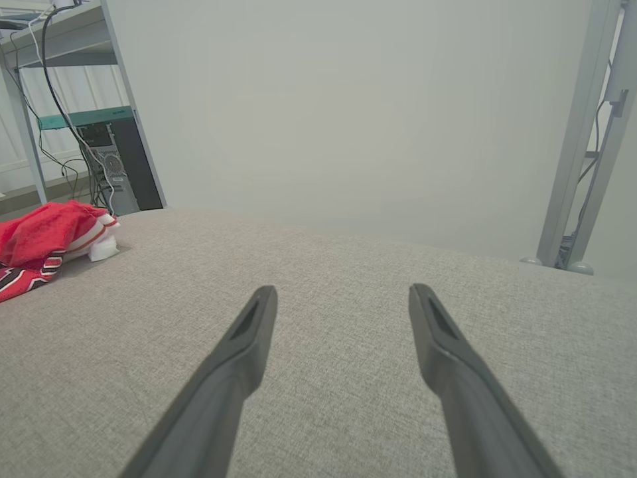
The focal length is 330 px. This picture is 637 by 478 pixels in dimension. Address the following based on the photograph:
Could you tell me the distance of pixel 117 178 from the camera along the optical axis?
4.918 ft

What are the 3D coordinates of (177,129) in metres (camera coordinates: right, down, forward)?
(-0.353, -0.272, 0.862)

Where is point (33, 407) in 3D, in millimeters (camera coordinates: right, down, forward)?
(-158, 93, 178)

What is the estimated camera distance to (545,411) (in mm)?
141

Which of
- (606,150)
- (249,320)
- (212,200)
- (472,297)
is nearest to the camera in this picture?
(249,320)

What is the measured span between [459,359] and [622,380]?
0.157 meters

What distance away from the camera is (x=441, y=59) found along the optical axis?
0.509m

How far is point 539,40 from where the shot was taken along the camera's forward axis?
1.439 feet

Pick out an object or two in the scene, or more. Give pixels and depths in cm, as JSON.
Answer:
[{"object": "garment", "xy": [13, 246], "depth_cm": 31.1}, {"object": "grey metal post", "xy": [577, 133], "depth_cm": 45.5}, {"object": "computer tower", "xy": [112, 160], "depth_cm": 147.0}]

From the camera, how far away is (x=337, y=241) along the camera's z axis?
0.369m

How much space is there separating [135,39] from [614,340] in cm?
102.4

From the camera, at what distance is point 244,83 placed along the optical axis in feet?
2.323

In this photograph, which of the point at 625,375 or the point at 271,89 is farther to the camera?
the point at 271,89

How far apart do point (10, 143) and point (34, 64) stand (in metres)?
1.056

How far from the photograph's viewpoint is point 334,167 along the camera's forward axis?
675 mm

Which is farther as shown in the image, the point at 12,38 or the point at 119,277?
the point at 12,38

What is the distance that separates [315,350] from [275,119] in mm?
605

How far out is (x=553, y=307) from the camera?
219 mm
